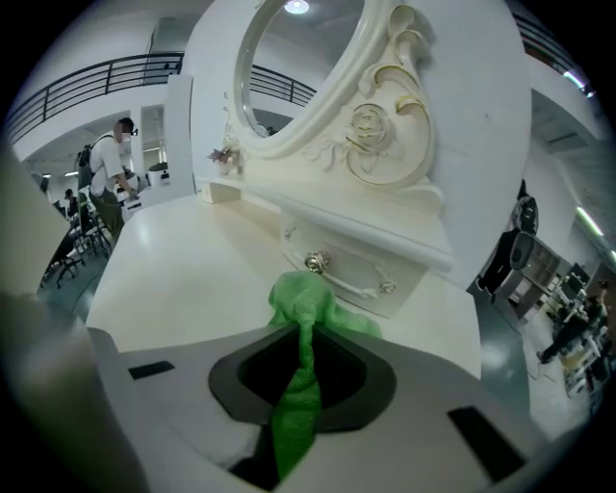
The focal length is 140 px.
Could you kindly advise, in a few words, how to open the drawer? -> Pull the knob gently outward
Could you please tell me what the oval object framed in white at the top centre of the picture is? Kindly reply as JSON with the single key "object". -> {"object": "mirror"}
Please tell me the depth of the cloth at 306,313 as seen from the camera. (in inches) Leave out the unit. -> 4.2
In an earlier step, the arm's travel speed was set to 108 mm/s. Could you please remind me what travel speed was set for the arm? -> The arm's travel speed was set to 108 mm/s.
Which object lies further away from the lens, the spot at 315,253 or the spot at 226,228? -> spot at 226,228
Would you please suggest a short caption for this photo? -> Green cloth at a white vanity
